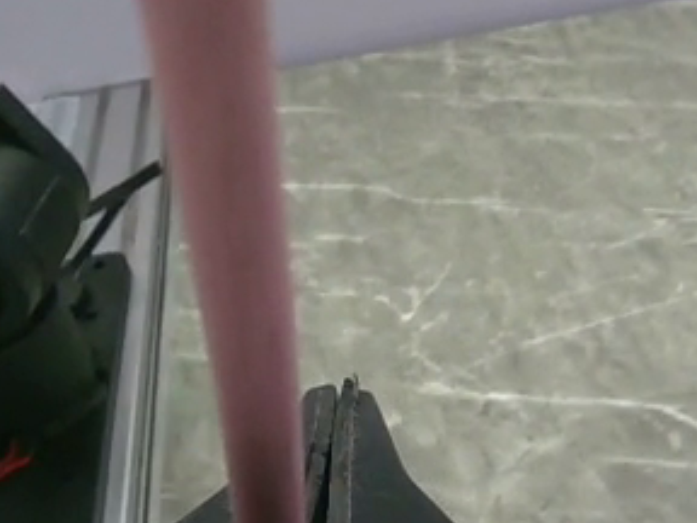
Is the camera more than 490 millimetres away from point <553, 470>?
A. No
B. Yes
A

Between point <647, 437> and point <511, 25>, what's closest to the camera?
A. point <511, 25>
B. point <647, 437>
B

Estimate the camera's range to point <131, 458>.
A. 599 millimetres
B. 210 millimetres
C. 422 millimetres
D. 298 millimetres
C

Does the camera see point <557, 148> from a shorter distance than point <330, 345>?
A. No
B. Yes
A

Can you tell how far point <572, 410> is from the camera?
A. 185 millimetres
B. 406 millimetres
B

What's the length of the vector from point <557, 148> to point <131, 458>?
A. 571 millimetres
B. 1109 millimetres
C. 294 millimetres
C

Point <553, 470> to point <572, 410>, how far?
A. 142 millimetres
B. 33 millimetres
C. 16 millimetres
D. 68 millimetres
B

